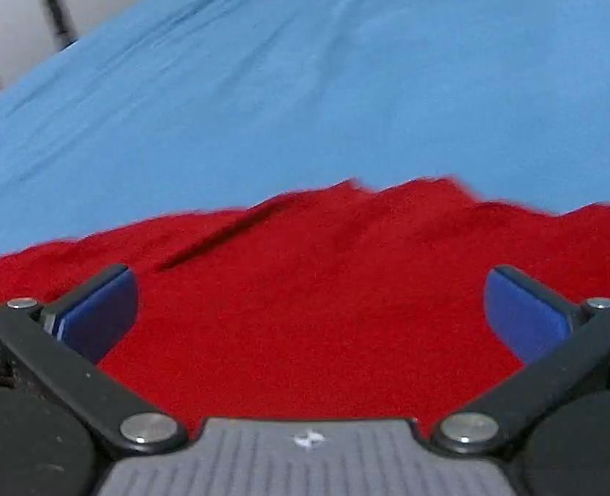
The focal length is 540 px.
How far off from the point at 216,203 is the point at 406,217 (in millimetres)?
149

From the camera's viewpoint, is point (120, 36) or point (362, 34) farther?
point (120, 36)

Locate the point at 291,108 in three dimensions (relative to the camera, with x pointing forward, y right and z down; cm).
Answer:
(52.9, -1.3, -13.7)

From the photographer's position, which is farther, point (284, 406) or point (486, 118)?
point (486, 118)

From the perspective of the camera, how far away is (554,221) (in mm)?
326

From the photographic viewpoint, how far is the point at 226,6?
2.821 feet

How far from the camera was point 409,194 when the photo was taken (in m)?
0.377

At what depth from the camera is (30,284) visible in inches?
14.86

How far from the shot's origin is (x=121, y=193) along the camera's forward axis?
18.17 inches

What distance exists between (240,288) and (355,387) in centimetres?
10.8

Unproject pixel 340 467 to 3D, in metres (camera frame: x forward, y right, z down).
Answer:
(0.058, 0.004, 0.025)

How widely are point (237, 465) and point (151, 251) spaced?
342 millimetres

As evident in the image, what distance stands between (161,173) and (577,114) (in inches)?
14.53

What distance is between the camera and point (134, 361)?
0.304 metres

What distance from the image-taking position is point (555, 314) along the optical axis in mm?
97

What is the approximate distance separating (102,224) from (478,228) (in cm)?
28.9

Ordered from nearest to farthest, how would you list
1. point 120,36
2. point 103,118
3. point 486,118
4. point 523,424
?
point 523,424, point 486,118, point 103,118, point 120,36

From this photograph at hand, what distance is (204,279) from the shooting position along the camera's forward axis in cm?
35.3

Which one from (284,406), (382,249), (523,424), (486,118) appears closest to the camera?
(523,424)

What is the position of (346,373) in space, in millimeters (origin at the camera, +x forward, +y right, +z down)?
(272, 21, 64)

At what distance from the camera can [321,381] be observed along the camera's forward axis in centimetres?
27.2

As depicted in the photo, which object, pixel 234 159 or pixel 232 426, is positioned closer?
pixel 232 426

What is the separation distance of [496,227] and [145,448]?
0.309 m
